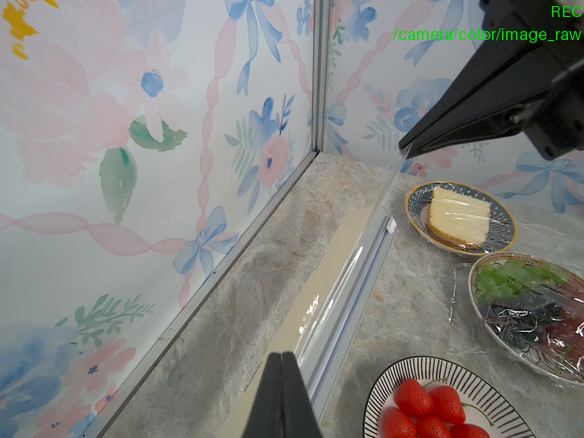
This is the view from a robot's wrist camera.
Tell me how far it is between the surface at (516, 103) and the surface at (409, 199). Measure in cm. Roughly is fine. My estimate is 46 cm.
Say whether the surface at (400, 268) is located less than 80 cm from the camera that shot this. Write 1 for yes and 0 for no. 1
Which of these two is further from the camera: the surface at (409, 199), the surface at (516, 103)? I'd go with the surface at (409, 199).
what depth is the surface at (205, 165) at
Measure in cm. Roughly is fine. The depth is 42 cm.
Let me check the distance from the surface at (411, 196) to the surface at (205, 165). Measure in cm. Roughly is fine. My estimate is 46 cm.
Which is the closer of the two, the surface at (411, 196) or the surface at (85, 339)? The closer one is the surface at (85, 339).
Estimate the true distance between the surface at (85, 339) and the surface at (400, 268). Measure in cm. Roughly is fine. Looks like 53 cm.
